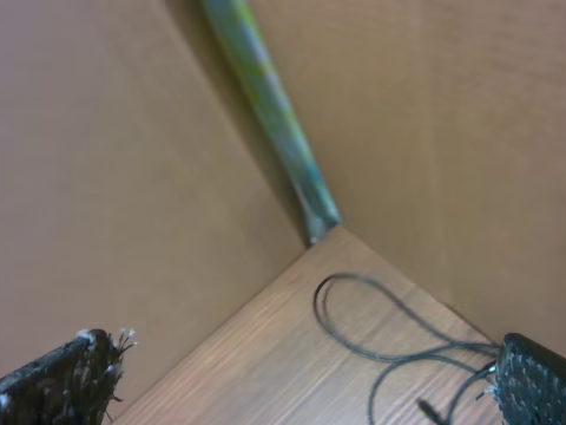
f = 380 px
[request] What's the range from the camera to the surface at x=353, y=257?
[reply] Roughly 57.4 cm.
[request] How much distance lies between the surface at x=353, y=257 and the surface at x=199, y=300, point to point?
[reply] Roughly 22.9 cm.
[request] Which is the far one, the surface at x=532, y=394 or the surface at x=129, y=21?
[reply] The surface at x=129, y=21.
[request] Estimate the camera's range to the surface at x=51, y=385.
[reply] Roughly 7.3 cm.
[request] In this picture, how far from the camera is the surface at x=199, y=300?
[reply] Roughly 53.8 cm.
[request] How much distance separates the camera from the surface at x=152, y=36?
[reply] Roughly 34.7 cm.
